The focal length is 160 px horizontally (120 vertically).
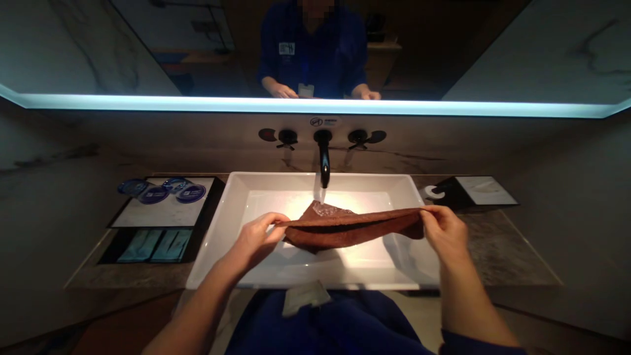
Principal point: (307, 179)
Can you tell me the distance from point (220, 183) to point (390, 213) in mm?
594

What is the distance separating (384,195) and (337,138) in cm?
33.9

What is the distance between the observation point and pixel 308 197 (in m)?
0.618

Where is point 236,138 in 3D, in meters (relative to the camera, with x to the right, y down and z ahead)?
(-0.306, -0.236, 0.679)

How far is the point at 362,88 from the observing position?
0.692m

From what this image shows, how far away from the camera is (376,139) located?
470 millimetres

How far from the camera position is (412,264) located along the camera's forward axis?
45.0cm

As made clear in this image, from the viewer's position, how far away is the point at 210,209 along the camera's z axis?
56.9cm

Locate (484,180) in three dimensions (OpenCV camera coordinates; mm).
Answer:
(618, 7, 547)

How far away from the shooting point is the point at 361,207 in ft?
2.073

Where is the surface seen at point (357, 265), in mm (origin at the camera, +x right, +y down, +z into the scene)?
(154, 349, 476)

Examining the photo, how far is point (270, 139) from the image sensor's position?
47.1 centimetres

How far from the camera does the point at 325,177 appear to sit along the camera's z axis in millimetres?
394

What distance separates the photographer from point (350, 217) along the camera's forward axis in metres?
0.295

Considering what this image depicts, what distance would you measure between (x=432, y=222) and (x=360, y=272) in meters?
0.270
